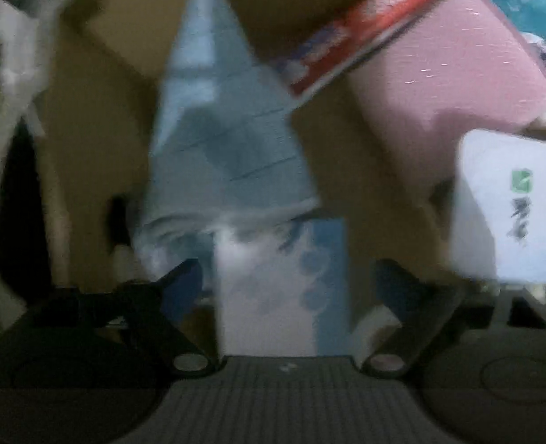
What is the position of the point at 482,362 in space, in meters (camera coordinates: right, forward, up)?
(0.038, 0.049, -0.028)

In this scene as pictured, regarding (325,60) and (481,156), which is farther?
(325,60)

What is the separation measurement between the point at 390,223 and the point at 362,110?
0.066m

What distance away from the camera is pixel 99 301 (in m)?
0.079

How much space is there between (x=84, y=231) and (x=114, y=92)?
0.080 meters

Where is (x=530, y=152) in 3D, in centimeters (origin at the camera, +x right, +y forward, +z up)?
(11.2, 11.1, 2.7)

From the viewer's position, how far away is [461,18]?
0.429 ft

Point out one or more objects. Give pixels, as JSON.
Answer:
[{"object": "blue-and-white pack", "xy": [279, 324]}, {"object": "folded light-blue cloth", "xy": [221, 115]}]

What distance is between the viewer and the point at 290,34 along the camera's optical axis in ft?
0.574

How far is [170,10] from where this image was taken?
0.439 feet

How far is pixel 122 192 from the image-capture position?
0.513 feet

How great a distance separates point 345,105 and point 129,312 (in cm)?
15.8

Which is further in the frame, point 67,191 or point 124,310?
point 67,191

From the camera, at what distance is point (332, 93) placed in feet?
0.596

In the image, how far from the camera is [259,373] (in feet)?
0.186

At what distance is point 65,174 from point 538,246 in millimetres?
207

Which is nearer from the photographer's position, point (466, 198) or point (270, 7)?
point (466, 198)

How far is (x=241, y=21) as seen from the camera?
15.6cm
